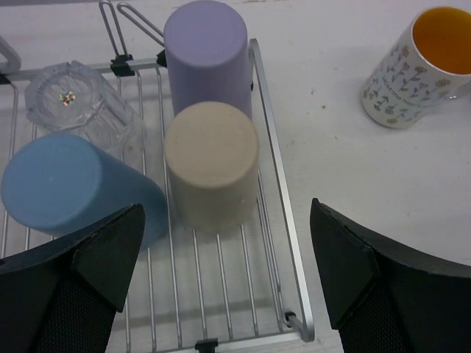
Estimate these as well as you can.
Question: Which way, left or right in the camera's view, would the blue tumbler near (70, 187) move if kicked on the side turned away from the lilac tumbler near (206, 51)?
Answer: right

Question: To bring the blue tumbler near (70, 187) and the gripper together by moving only the blue tumbler near (70, 187), which way should it go in the camera view: left or right?
Answer: right

